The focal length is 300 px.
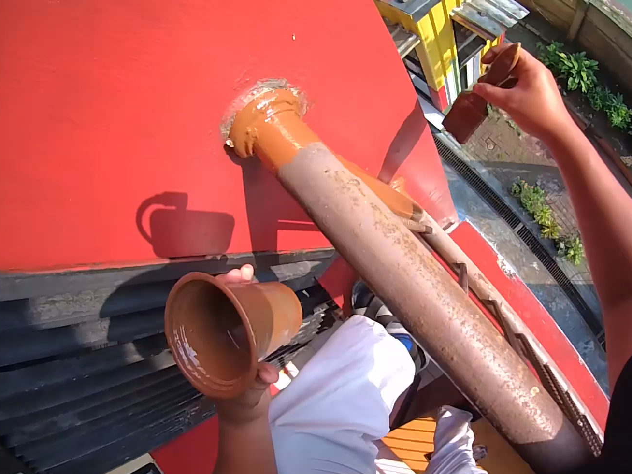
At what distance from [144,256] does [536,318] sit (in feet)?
2.444

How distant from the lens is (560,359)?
1.579ft

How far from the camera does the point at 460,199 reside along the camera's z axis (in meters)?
5.117

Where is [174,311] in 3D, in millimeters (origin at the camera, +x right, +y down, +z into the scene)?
(-109, 54, 203)

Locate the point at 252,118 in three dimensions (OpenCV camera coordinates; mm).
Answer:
(-50, -89, 210)

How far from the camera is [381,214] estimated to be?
0.181m

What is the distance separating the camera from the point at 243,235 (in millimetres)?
385

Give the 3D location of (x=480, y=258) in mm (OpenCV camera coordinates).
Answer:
(363, 47, 585)

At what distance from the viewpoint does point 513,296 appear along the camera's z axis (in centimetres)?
55.5

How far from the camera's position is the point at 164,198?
237mm

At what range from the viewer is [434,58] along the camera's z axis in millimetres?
3338

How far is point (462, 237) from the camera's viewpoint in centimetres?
60.8

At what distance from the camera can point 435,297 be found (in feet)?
0.515
